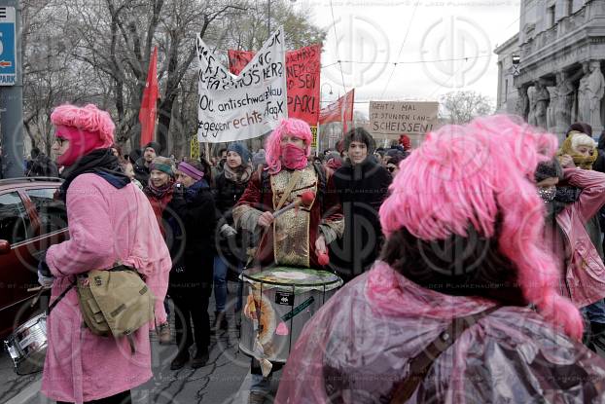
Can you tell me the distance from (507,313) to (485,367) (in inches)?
5.2

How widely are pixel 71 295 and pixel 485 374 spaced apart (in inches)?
84.1

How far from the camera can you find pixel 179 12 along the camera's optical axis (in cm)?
1901

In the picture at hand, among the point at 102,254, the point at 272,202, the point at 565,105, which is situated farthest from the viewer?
the point at 565,105

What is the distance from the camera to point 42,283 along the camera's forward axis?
2654mm

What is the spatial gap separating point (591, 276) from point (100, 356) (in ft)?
11.1

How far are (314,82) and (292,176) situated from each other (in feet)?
15.3

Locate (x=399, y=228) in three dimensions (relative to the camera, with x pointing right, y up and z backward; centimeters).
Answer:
(22, -6, -127)

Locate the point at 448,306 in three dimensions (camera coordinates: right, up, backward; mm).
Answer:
(310, -220, -1189)

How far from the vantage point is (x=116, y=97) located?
71.2 ft

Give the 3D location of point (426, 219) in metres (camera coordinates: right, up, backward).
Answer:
(0.26, -0.04, -1.18)

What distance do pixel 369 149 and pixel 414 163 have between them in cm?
353

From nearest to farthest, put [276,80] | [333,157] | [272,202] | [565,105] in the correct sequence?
[272,202]
[276,80]
[333,157]
[565,105]

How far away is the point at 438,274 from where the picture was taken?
123cm

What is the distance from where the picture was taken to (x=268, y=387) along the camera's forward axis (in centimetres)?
361

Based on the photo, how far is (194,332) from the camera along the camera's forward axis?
4.95m

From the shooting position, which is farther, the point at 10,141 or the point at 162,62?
the point at 162,62

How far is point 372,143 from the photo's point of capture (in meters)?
4.77

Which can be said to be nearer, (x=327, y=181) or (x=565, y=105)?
(x=327, y=181)

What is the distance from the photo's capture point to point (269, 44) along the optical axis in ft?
20.5

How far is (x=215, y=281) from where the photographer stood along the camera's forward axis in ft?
19.5

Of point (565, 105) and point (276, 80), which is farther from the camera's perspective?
point (565, 105)

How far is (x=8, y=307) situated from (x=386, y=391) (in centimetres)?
439
